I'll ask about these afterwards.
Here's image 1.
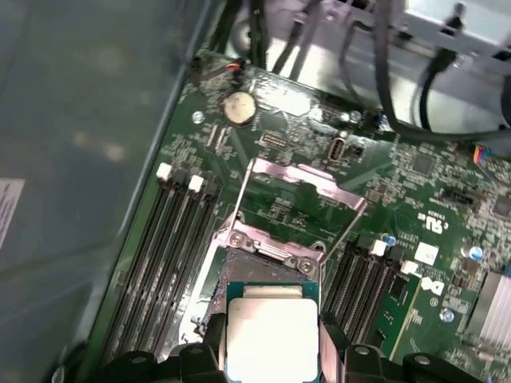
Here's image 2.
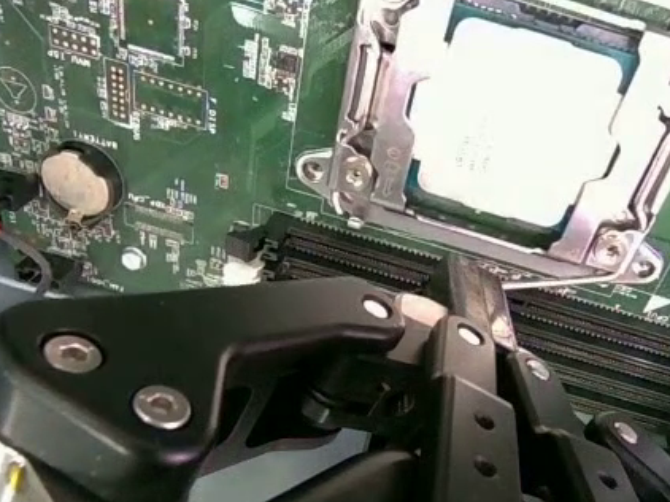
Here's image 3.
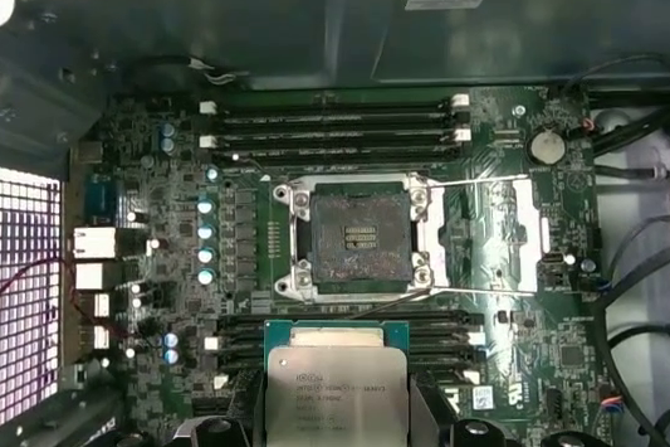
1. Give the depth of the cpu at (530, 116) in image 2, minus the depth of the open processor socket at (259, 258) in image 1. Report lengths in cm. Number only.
-5
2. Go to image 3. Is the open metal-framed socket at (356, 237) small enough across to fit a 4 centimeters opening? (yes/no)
No
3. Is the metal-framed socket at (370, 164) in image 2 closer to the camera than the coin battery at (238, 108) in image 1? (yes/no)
Yes
